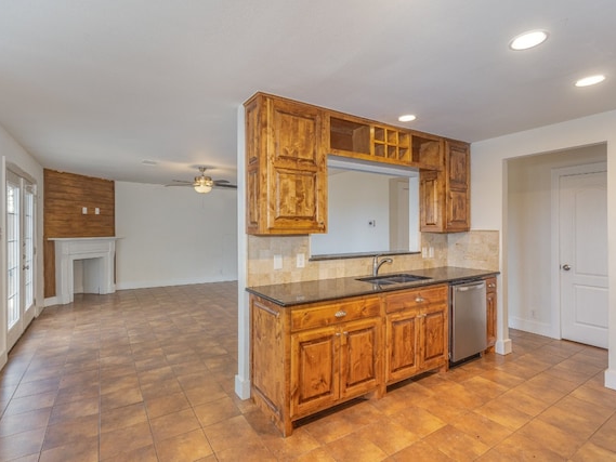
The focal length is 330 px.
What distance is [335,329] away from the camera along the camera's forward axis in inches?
96.3

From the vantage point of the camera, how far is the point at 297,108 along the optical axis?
2692 millimetres

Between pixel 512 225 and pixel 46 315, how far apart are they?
7182 mm

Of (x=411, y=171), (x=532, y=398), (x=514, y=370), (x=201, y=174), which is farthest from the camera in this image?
(x=201, y=174)

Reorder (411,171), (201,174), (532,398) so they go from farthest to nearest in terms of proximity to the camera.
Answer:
(201,174) → (411,171) → (532,398)

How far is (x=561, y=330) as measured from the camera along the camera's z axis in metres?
4.10

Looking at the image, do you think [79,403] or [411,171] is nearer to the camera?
[79,403]

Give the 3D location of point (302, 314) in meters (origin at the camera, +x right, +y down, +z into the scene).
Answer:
(-0.04, 0.57, 2.30)

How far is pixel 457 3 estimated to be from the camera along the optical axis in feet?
5.09

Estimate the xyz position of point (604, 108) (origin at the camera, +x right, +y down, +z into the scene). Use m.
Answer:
(2.57, -1.06, 2.90)

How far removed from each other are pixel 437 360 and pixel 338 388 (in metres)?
1.18

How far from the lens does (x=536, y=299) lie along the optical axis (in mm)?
4346

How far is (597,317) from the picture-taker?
3.84m

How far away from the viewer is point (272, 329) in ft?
7.86

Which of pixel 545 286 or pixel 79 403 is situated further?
pixel 545 286

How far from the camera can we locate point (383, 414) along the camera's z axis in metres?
2.50

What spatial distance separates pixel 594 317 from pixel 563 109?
8.19 feet

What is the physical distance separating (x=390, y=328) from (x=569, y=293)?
2.81 m

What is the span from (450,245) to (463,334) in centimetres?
129

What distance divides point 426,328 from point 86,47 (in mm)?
3230

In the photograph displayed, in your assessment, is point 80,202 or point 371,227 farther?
point 80,202

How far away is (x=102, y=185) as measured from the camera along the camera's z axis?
22.9ft

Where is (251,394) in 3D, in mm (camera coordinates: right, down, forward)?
(-461, 1340, 2745)
